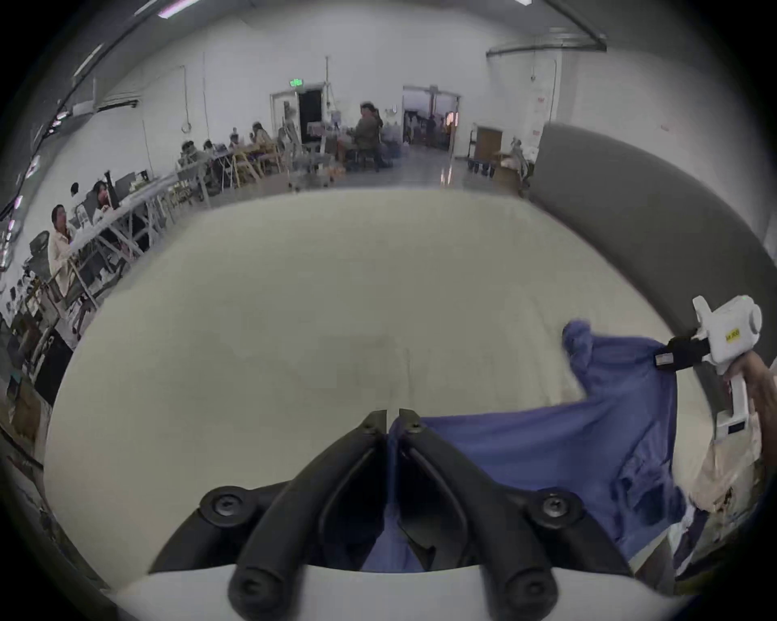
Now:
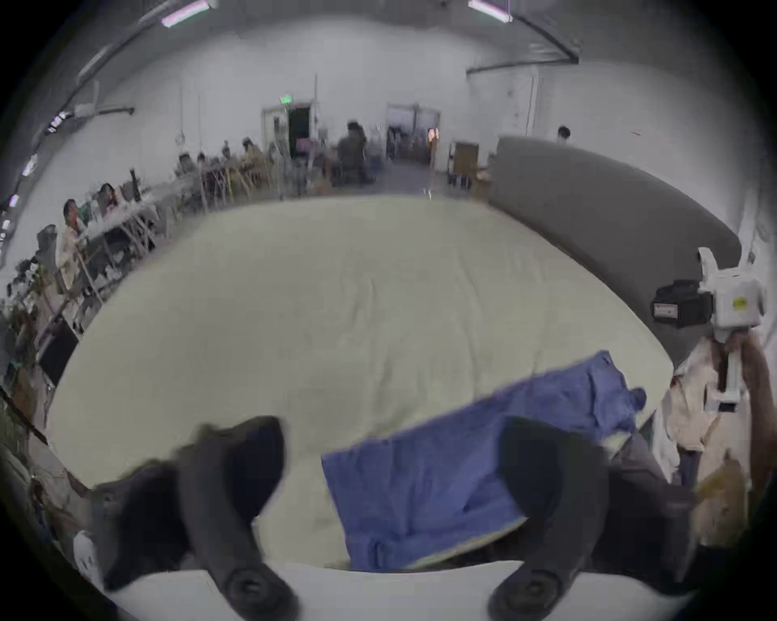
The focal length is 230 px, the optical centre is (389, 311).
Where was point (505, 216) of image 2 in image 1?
[548, 216]
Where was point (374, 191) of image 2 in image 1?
[392, 179]
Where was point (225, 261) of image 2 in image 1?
[195, 289]
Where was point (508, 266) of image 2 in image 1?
[574, 301]
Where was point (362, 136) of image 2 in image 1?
[378, 119]
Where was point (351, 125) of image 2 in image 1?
[365, 107]
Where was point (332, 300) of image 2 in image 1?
[333, 389]
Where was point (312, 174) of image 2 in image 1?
[324, 159]
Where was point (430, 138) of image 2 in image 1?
[448, 122]
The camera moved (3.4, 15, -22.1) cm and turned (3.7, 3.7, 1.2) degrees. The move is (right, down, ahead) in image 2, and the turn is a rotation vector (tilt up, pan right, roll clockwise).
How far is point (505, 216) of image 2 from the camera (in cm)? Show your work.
In image 1: (548, 216)
Lens distortion: too large to triangulate
Depth by eye ≈ 128.4 cm
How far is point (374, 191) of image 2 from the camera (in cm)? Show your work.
In image 1: (392, 179)
Lens distortion: too large to triangulate
Depth by eye ≈ 399.3 cm
